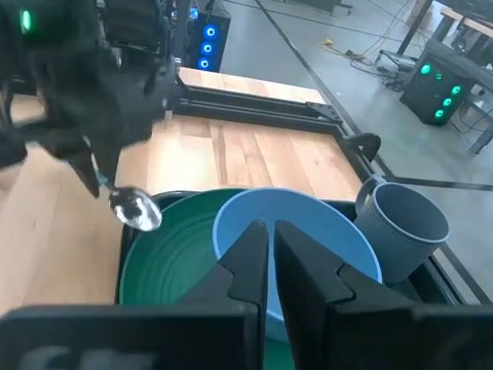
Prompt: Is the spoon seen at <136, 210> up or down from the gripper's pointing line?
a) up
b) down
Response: b)

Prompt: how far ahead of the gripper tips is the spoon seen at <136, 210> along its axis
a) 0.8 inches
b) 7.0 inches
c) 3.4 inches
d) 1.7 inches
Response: b)

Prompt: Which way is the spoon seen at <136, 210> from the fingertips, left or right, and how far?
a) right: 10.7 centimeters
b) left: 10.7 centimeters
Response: b)

